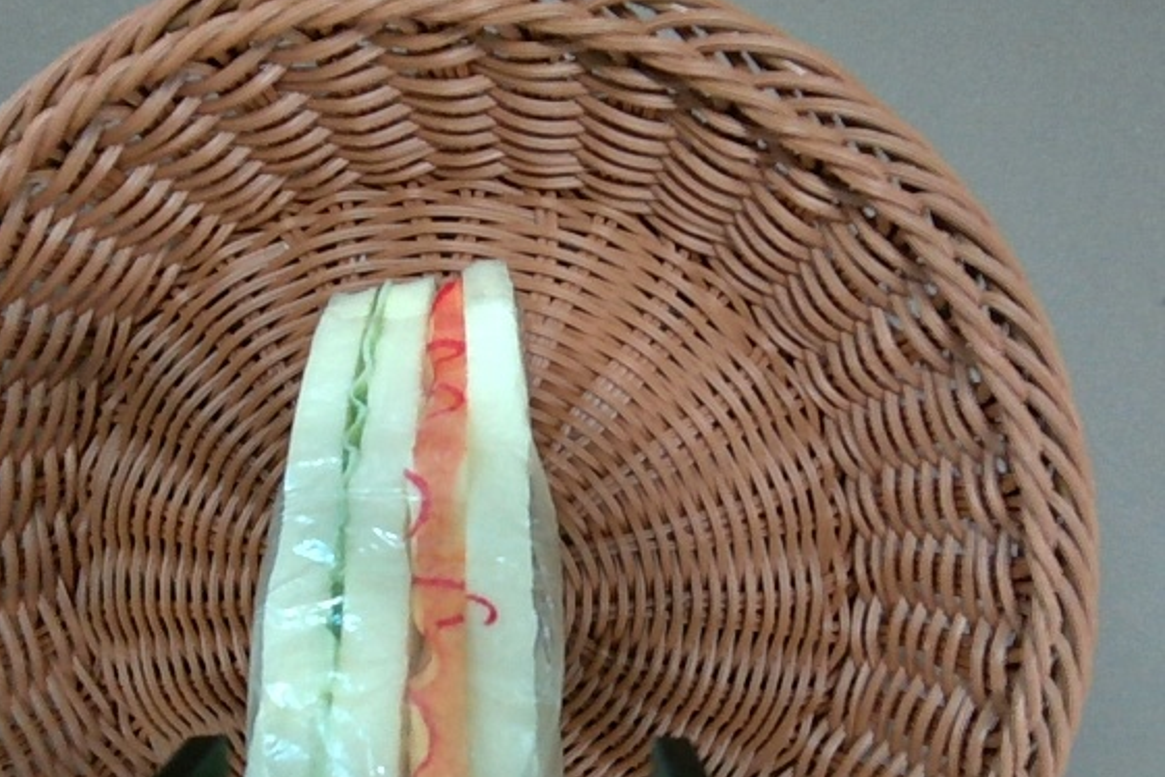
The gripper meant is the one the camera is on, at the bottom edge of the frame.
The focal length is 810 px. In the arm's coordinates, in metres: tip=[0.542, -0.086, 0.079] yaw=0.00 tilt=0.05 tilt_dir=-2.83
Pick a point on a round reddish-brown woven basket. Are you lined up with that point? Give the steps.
Round reddish-brown woven basket: at (806, 418)
Going straight down, the gripper lands at: (446, 759)
Offset right in the picture: about 0.090 m
Offset up in the picture: about 0.063 m
Picture right, in the arm's axes = (cos(yaw), sin(yaw)) = (cos(0.00), sin(0.00)) = (1.000, 0.000)
Picture up, in the arm's axes = (-sin(yaw), cos(yaw)) = (0.000, 1.000)
Move = offset right * picture right + offset up * picture up = 0.090 * (1.000, 0.000) + 0.063 * (0.000, 1.000) = (0.090, 0.063) m
New position = tip + move = (0.542, -0.086) + (0.090, 0.063) = (0.632, -0.023) m
Distance to move = sqrt(0.090^2 + 0.063^2) = 0.110 m
Lined up (within 0.02 m)? 0.110 >= 0.02, so no
